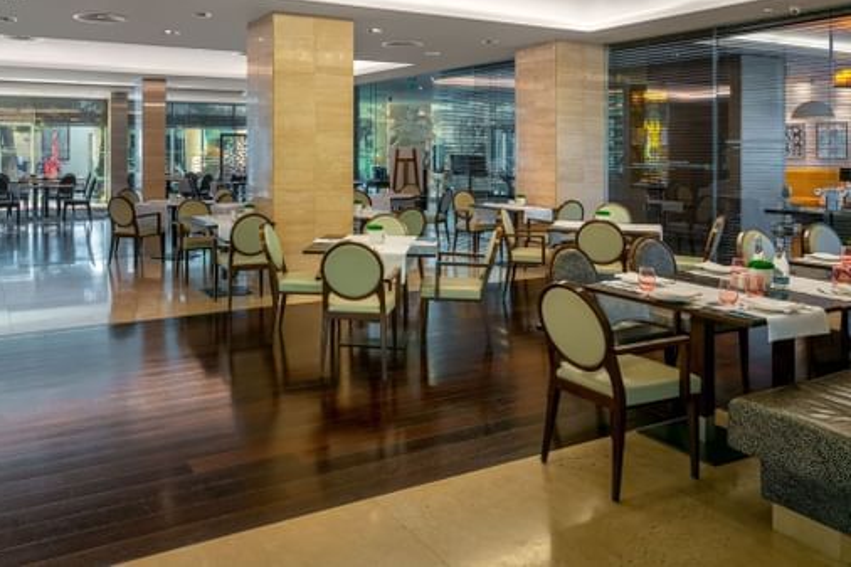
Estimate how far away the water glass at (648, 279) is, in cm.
415.2
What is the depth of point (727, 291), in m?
3.879
